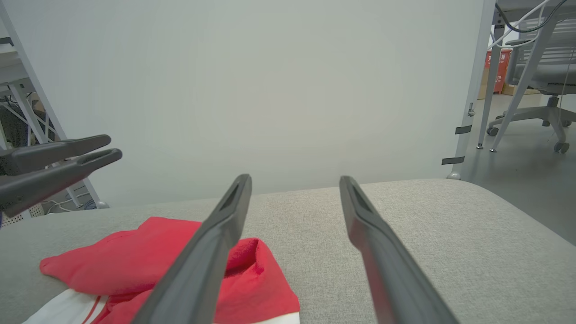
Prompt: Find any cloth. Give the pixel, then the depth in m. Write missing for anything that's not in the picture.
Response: column 126, row 261, 0.252 meters

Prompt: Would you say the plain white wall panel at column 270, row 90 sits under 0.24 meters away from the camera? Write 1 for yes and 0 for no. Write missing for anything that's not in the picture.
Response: 0

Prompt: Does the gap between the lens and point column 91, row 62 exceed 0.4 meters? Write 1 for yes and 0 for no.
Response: 1

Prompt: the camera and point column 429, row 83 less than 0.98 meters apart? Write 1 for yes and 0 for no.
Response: 1

